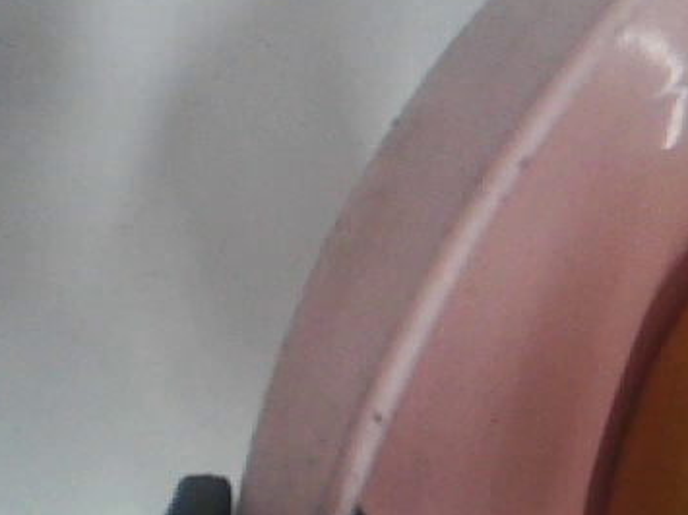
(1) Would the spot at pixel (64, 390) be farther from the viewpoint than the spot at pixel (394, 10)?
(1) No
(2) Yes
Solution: 1
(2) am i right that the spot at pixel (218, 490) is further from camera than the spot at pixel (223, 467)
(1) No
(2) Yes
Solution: 1
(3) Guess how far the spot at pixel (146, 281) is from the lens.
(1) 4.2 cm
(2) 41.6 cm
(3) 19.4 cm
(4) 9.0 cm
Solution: 3
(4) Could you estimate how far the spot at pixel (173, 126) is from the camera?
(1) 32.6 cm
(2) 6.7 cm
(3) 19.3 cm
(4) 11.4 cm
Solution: 3
